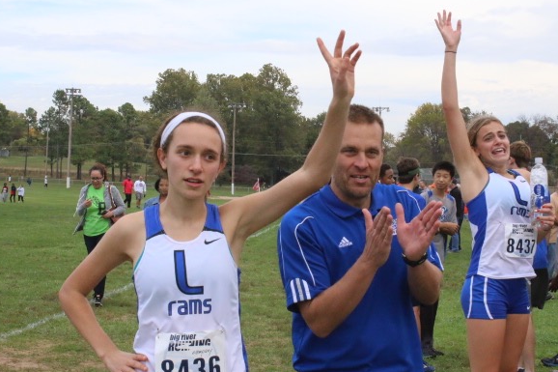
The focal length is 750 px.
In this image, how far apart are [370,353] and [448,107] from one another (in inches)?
99.6

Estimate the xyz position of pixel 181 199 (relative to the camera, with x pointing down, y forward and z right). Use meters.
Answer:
(0.06, 3.09, -0.40)

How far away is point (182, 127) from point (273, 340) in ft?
22.1

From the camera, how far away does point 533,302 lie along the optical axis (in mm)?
7884

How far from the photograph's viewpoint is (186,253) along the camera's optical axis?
2958 mm

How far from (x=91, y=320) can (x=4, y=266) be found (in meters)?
13.8

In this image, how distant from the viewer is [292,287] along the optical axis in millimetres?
3088

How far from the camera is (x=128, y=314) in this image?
11.0m

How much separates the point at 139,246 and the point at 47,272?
1296 cm

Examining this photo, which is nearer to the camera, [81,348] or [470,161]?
[470,161]

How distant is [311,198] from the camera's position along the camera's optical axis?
3291 millimetres

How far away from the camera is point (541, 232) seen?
5984 mm

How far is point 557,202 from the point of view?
32.8ft

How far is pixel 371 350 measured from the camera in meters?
3.06

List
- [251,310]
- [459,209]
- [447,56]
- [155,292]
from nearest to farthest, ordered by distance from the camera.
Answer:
[155,292] < [447,56] < [251,310] < [459,209]

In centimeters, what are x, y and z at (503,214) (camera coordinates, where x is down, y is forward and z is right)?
(20, 546, 164)

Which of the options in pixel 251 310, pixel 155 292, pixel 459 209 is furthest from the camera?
pixel 459 209

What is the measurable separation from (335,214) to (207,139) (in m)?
0.63

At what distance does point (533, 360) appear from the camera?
25.0 feet

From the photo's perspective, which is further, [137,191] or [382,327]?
[137,191]

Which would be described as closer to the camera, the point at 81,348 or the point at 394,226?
the point at 394,226

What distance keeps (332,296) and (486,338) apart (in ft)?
8.57

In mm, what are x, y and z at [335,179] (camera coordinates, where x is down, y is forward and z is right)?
(-29, 3237, 244)
